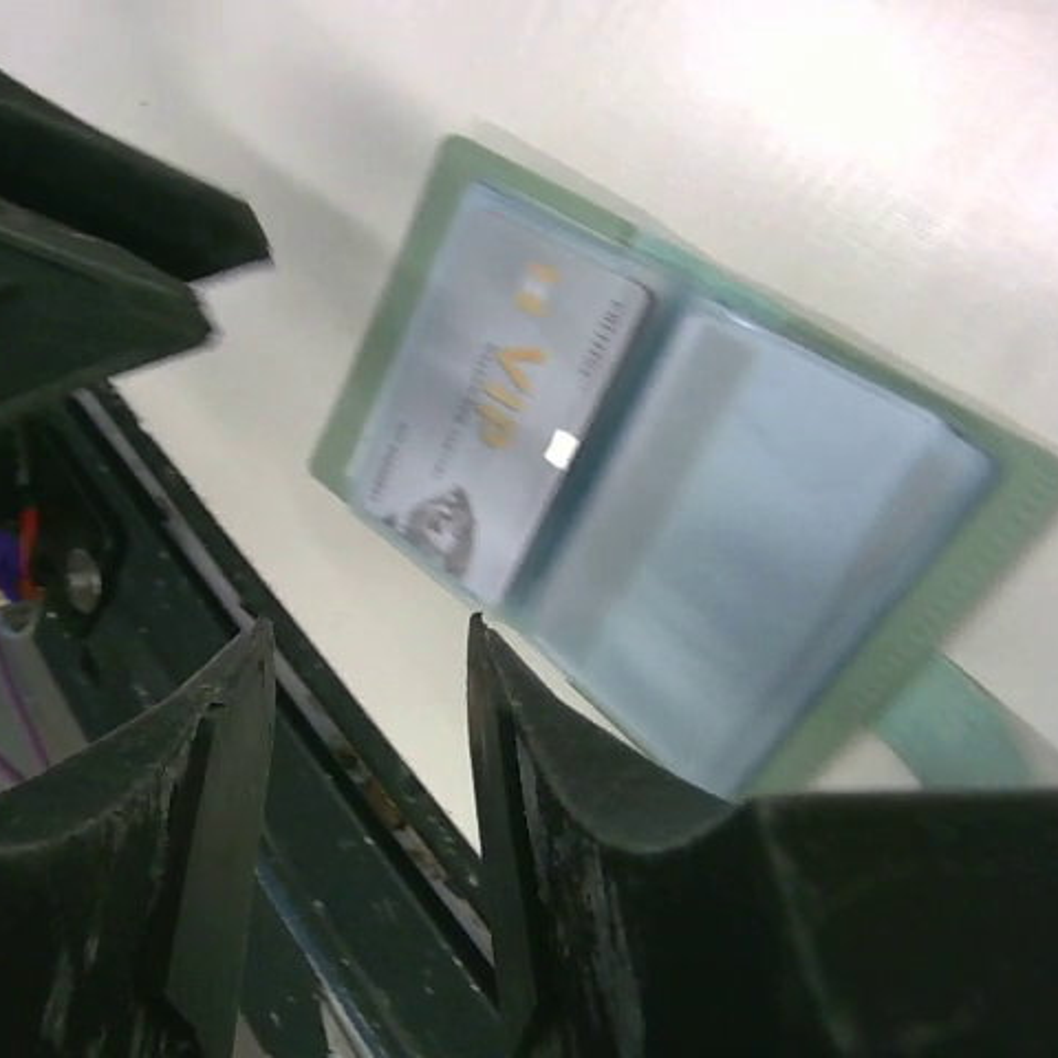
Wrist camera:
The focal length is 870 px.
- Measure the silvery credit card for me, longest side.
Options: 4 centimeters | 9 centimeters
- 9 centimeters
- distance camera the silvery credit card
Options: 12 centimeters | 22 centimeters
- 22 centimeters
